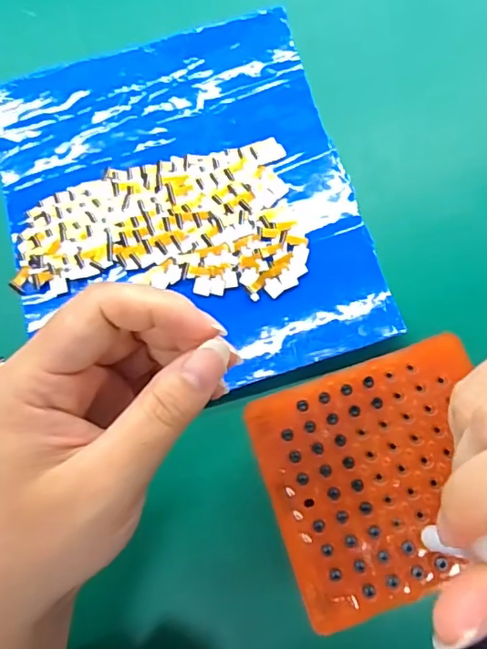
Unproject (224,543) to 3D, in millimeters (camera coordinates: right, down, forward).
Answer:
(-8, 109, 267)

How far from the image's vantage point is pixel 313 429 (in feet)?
0.66

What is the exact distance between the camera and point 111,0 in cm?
35.6

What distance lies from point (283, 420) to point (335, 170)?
167 mm

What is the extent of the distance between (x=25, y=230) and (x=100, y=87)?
0.10 m

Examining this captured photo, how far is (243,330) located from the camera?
0.29 metres

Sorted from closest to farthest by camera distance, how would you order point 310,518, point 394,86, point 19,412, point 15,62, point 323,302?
point 19,412 < point 310,518 < point 323,302 < point 394,86 < point 15,62

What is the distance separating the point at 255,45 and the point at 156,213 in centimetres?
12.9

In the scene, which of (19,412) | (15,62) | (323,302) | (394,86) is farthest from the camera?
(15,62)

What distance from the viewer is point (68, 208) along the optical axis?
31.8 cm

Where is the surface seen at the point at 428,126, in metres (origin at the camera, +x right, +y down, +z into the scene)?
(0.112, -0.119, 0.312)

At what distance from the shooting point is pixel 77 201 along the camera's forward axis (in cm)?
31.9

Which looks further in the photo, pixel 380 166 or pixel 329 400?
pixel 380 166

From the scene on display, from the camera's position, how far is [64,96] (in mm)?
346

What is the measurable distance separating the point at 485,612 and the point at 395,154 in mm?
257

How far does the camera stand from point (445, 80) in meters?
0.32

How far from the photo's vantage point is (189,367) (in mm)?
172

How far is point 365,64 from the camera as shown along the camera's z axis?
326mm

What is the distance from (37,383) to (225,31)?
272 millimetres

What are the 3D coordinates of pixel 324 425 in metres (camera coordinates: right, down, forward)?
(0.031, 0.038, 0.200)

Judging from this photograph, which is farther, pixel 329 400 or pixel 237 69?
pixel 237 69

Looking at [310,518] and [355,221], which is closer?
[310,518]

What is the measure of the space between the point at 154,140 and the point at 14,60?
0.11 meters
